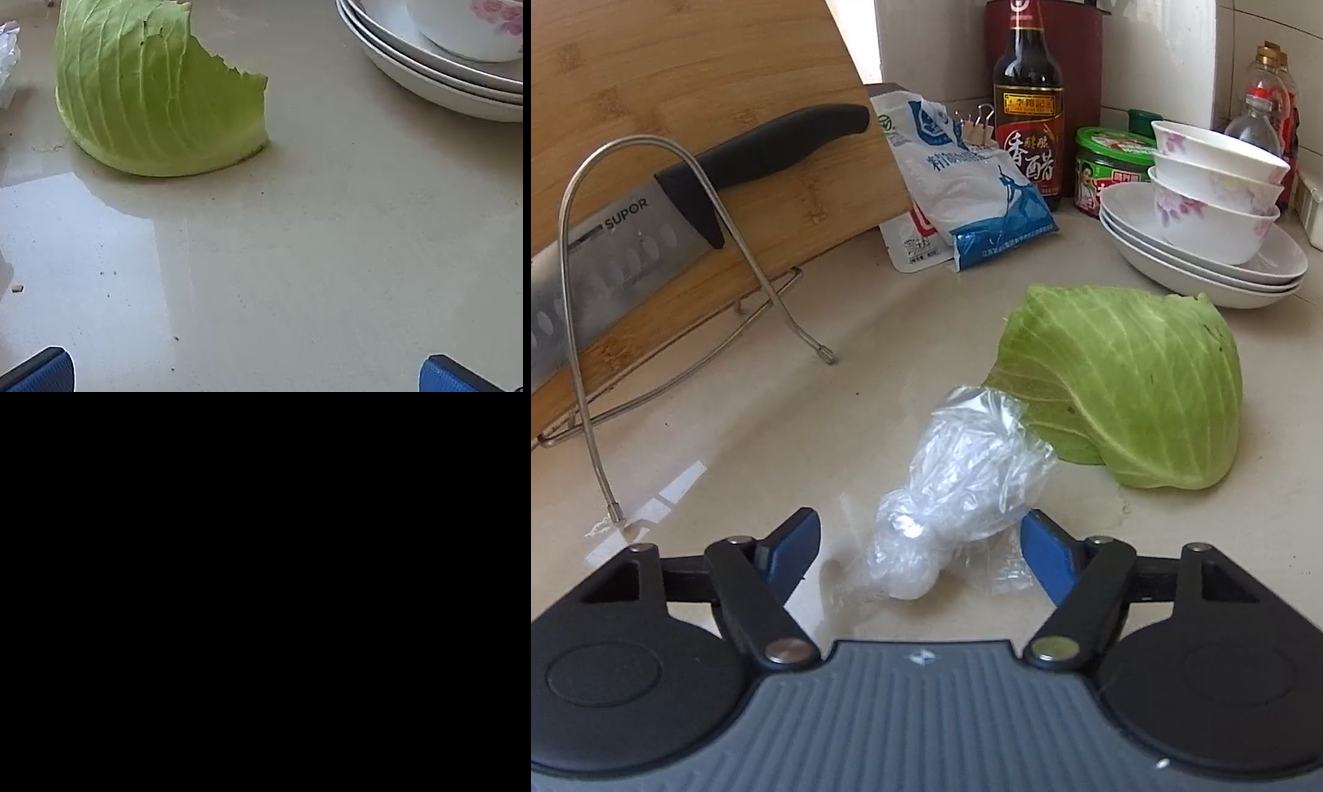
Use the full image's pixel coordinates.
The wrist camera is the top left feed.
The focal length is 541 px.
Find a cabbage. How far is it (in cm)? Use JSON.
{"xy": [152, 83], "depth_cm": 22.3}
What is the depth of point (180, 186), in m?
0.246
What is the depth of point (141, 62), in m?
0.221
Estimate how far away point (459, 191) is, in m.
0.252
